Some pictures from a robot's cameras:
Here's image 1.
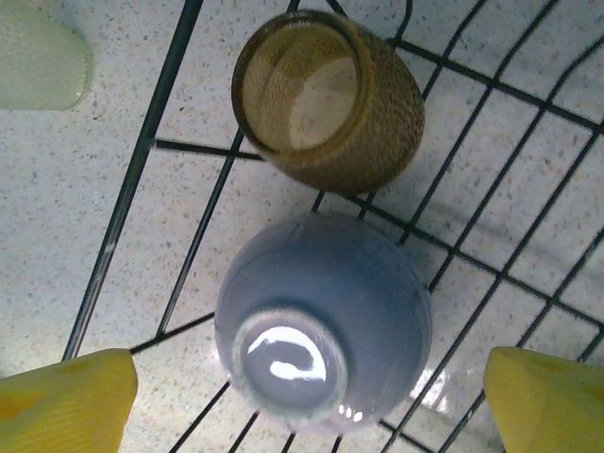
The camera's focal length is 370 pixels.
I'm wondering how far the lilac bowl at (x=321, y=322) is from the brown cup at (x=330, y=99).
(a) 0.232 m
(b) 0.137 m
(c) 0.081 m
b
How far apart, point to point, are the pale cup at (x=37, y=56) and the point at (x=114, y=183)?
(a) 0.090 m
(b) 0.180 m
a
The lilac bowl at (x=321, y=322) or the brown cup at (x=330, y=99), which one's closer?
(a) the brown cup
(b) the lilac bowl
b
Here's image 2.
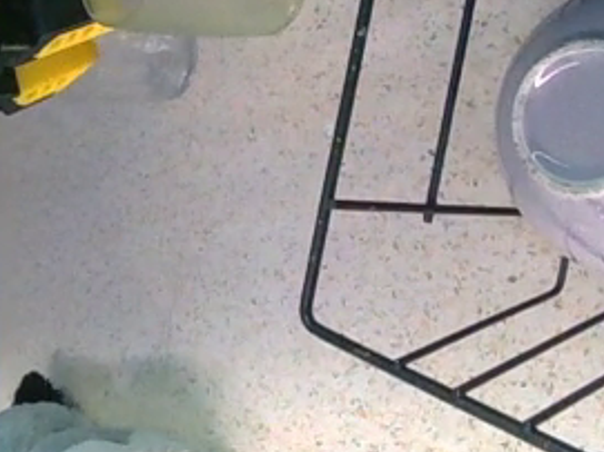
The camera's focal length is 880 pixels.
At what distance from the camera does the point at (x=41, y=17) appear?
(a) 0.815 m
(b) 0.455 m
b
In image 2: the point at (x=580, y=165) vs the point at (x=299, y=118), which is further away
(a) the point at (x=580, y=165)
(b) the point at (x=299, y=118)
b
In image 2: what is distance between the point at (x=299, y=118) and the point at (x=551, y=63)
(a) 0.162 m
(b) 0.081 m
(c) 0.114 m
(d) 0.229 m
d
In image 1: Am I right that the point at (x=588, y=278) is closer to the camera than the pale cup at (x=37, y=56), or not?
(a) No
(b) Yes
b
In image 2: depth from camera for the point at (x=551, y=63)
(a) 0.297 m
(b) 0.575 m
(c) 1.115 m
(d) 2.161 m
a
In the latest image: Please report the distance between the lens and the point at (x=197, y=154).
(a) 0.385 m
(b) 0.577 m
b
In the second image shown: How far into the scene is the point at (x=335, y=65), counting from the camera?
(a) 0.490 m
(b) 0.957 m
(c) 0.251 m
a
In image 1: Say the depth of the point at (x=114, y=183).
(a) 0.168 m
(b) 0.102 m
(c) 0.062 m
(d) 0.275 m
d
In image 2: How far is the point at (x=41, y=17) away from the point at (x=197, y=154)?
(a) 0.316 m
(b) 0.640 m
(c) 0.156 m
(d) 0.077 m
c
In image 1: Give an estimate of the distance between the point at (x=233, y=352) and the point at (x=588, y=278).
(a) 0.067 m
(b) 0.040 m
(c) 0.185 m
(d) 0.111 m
c
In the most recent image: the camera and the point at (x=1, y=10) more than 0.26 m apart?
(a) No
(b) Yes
b
